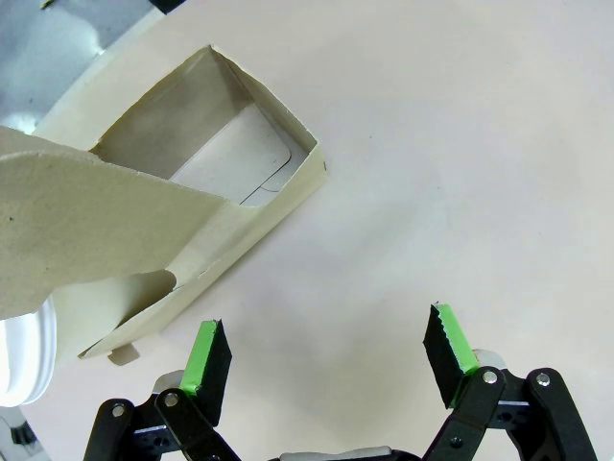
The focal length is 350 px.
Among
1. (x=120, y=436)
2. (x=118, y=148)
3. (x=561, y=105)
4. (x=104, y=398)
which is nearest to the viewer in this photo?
(x=120, y=436)

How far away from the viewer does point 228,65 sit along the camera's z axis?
184mm

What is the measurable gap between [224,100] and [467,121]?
17.7 cm

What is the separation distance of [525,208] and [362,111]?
141 millimetres

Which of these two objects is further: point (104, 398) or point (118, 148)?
point (104, 398)

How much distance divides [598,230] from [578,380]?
0.124 metres

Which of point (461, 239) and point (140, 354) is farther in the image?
point (140, 354)

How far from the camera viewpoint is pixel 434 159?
23.3 cm

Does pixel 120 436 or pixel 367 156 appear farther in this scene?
pixel 367 156

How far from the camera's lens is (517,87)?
0.226 m

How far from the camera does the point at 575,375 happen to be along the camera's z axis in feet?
0.679

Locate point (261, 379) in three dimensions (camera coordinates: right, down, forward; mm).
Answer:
(-33, 106, 240)

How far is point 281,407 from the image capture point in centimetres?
23.7

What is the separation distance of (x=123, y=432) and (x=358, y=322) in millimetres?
181

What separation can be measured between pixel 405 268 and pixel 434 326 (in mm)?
110

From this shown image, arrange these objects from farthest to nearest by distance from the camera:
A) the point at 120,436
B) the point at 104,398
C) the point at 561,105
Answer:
the point at 104,398, the point at 561,105, the point at 120,436

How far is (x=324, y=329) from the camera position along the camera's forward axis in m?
0.236

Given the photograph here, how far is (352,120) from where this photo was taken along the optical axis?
0.794 ft

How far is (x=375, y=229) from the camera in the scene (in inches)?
9.28

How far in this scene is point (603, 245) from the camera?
0.209 m

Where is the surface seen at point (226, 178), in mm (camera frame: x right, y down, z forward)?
(-59, -43, 252)

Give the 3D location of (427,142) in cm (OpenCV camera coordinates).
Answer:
(8.7, -6.7, 23.4)

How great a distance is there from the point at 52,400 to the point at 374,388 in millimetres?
325
